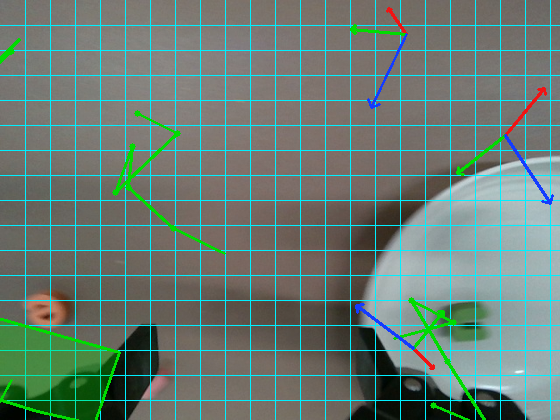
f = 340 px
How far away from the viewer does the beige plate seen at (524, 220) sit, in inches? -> 7.9
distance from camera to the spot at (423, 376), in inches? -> 4.2
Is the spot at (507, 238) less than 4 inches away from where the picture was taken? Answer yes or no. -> no
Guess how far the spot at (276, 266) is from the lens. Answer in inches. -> 8.8
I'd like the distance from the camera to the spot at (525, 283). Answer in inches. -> 8.3
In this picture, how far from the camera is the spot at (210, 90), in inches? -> 8.1
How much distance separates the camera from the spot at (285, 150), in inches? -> 8.2
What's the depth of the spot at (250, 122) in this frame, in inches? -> 8.2
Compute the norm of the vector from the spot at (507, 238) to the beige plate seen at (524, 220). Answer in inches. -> 0.6
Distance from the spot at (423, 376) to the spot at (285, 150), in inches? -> 5.6
